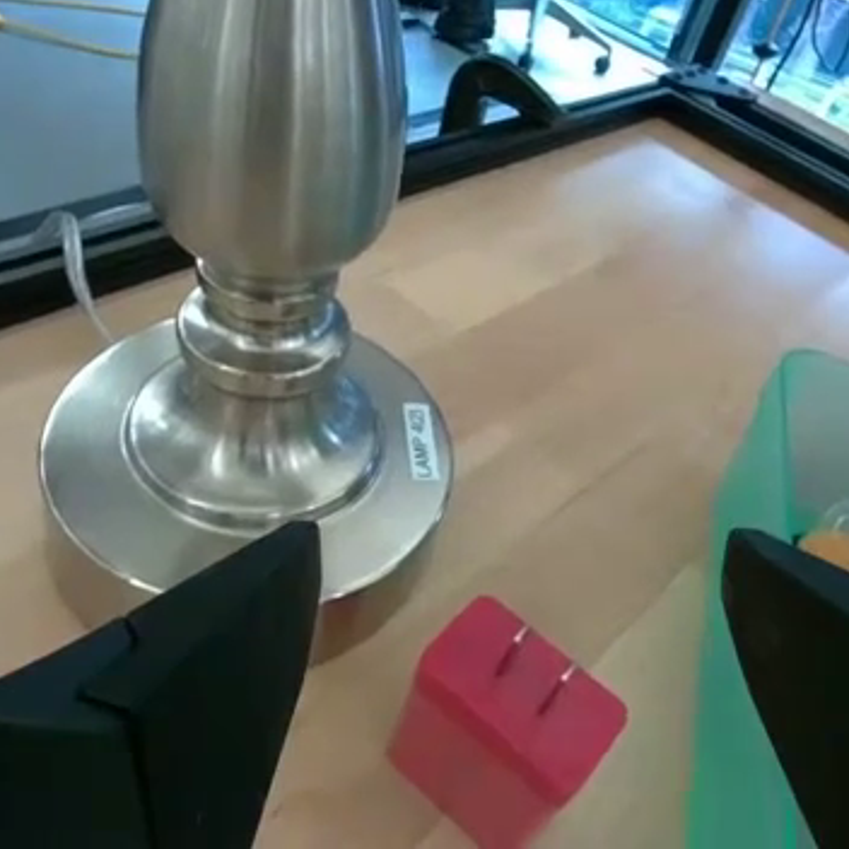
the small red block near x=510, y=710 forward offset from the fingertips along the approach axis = 4.8cm
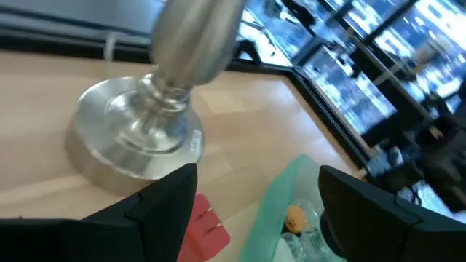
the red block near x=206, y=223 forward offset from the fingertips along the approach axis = 5.0cm
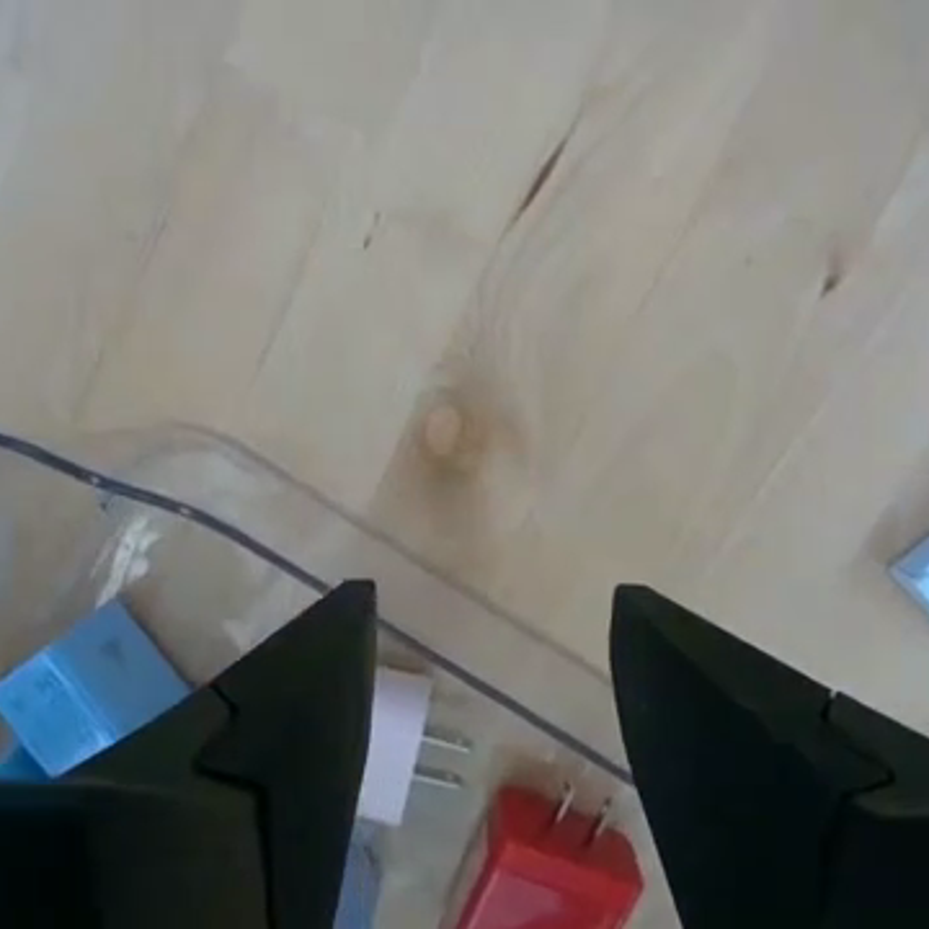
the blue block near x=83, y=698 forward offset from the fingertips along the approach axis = 9.4cm
